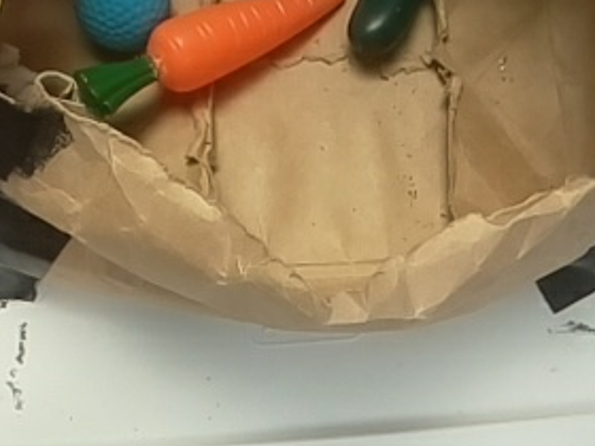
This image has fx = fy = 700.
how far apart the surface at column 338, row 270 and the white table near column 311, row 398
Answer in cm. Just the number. 5.5
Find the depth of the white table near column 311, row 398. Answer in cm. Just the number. 29.0
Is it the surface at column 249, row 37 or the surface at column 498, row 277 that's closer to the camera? surface at column 498, row 277
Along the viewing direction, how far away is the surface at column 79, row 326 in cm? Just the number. 28.9
